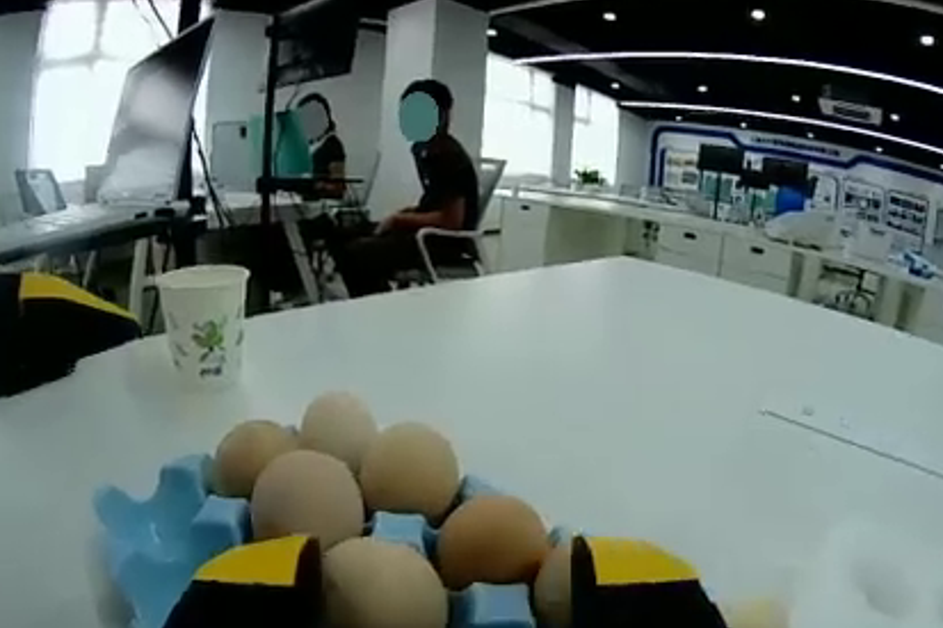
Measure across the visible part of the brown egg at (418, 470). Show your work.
Actual span ≈ 3.7 cm
Edge pixels: (364, 461), (458, 477)
Span in pixels = sqrt((458 - 364)^2 + (477 - 461)^2) = 95 px
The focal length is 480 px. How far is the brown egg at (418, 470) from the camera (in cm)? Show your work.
Depth = focal length * actual span / span in pixels = 480 * 3.7 / 95 = 18.7 cm
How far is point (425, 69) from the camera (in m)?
3.872
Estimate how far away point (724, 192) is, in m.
4.961
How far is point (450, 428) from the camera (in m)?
0.304
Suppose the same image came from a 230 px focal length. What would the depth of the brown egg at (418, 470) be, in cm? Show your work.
Depth = focal length * actual span / span in pixels = 230 * 3.7 / 95 = 9.0 cm
